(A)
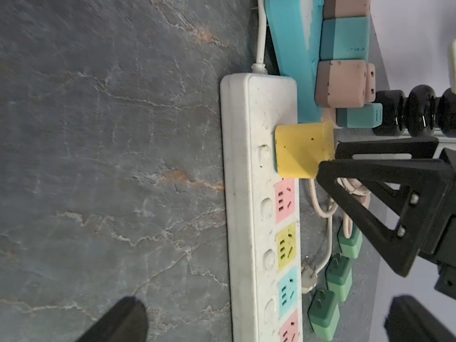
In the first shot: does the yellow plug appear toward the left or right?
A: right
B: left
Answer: A: right
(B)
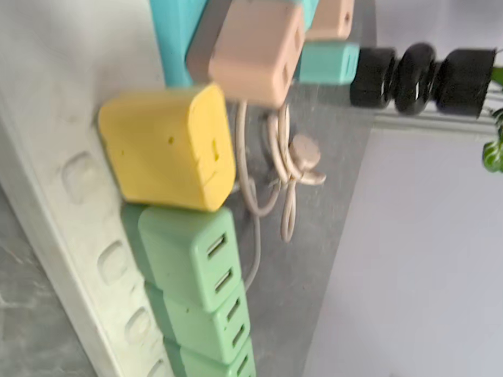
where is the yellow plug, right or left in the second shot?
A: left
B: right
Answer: A: left
